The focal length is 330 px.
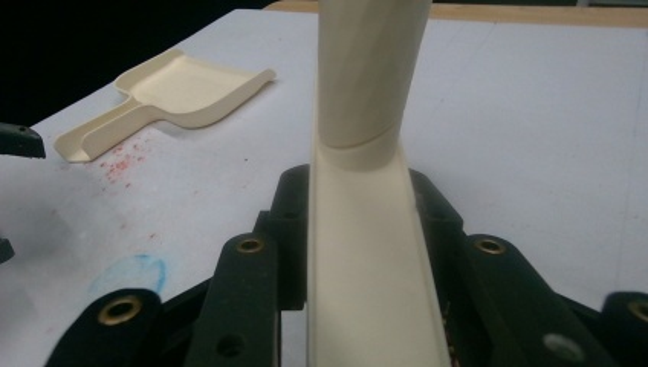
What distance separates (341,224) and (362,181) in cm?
1.5

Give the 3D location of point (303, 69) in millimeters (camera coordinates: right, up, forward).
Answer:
(-21, 118, 345)

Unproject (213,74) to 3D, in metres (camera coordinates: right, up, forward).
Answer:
(-0.124, 0.123, 0.373)

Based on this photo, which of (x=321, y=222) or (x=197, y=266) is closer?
(x=321, y=222)

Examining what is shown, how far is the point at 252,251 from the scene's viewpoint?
7.1 cm

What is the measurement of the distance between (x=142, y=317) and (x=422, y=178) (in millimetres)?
77

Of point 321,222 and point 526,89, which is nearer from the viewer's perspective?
point 321,222

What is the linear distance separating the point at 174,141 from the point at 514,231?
26.7 centimetres

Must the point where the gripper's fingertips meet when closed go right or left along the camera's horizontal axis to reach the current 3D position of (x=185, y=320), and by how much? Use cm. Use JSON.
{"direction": "left", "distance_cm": 3.7}

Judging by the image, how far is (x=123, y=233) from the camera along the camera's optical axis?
22.5cm

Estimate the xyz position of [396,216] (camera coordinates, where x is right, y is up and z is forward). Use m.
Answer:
(0.019, -0.008, 0.085)

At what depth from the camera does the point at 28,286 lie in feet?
0.681

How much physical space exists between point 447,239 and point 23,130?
10.77 inches

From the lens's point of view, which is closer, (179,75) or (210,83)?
(210,83)

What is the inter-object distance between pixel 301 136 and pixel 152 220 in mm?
124

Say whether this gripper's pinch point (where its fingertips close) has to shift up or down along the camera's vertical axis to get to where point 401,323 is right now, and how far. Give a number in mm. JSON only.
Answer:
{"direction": "down", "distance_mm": 22}

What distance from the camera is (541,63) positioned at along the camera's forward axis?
10.81 inches

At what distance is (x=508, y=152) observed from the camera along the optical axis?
0.212 m

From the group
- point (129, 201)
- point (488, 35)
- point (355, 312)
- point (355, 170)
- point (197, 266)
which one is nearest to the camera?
point (355, 312)

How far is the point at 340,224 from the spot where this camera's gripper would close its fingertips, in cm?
3.0

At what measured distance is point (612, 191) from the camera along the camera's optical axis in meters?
0.178

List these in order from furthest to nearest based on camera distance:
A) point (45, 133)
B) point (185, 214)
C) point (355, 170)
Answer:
1. point (45, 133)
2. point (185, 214)
3. point (355, 170)

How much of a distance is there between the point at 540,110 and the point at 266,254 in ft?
0.797

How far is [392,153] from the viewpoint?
0.314ft

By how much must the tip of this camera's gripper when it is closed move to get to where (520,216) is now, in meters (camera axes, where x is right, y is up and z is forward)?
(0.097, -0.011, 0.066)

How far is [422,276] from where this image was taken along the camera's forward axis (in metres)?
0.073

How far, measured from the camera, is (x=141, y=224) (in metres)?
0.228
